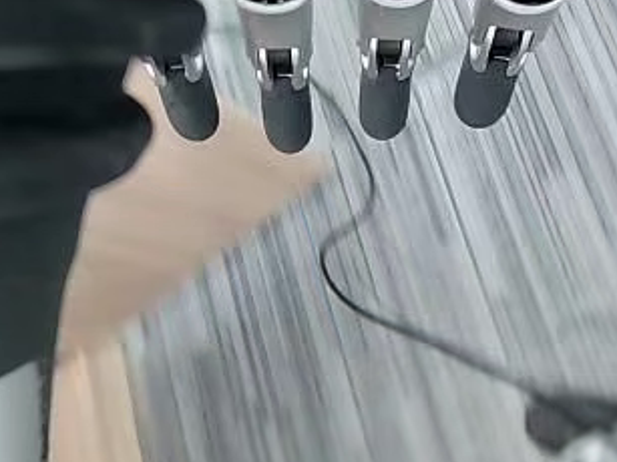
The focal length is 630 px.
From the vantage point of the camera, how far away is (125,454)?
831 mm

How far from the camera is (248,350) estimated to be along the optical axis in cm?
79.3

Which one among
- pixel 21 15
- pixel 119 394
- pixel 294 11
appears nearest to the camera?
pixel 21 15

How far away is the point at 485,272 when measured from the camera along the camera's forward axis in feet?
2.190

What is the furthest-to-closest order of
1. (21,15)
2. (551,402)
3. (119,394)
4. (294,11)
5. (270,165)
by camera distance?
1. (119,394)
2. (270,165)
3. (551,402)
4. (294,11)
5. (21,15)

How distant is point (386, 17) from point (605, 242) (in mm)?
547

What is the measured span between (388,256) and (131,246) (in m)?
0.290

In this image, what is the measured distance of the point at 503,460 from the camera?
62.3 cm

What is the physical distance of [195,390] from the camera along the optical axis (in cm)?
82.1

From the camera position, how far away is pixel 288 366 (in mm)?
760

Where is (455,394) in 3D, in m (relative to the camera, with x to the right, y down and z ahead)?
(0.151, 0.170, 0.657)

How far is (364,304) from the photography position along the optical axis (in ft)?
2.386

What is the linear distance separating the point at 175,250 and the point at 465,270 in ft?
1.092

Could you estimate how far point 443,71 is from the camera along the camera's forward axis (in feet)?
2.414

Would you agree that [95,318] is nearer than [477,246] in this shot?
No

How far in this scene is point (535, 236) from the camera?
650mm

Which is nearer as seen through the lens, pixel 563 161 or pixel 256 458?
pixel 563 161

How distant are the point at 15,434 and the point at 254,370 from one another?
74.0 cm

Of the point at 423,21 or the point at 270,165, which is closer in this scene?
the point at 423,21

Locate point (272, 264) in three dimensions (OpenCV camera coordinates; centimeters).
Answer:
(-4.7, 4.3, 79.9)

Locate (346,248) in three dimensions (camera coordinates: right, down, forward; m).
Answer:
(0.044, 0.021, 0.752)

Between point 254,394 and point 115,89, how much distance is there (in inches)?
29.58

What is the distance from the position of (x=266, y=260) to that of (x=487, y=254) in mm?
274
